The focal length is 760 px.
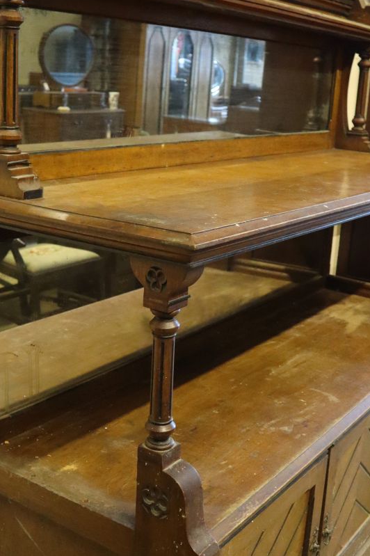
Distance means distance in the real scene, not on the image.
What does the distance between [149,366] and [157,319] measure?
33.0 inches

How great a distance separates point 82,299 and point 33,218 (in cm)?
82

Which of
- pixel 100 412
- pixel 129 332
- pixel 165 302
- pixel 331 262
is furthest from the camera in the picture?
pixel 331 262

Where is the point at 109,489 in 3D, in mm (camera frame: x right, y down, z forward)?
(-149, 418, 1516)

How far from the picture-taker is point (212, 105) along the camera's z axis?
86.1 inches

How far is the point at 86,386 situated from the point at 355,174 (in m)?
0.93

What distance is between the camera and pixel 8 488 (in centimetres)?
160

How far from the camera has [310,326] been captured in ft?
8.36

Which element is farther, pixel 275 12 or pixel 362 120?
pixel 362 120

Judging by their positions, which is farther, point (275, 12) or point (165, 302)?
point (275, 12)

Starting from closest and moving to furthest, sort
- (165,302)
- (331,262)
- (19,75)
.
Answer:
1. (165,302)
2. (19,75)
3. (331,262)

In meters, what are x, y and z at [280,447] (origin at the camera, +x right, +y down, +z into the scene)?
(0.22, 0.38, 1.72)

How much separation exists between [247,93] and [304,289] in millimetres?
916

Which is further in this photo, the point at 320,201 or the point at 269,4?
the point at 269,4

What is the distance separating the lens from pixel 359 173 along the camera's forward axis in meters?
2.11

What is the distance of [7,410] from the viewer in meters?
1.76

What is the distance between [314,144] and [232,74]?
599mm

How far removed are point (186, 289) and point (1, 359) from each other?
67cm

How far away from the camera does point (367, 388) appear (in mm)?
2071

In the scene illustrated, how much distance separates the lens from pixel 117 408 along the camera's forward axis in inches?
72.7

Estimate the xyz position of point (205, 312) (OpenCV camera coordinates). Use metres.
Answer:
(0.07, 0.11, 2.49)

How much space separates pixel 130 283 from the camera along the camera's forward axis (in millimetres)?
2283

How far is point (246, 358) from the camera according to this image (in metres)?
2.23
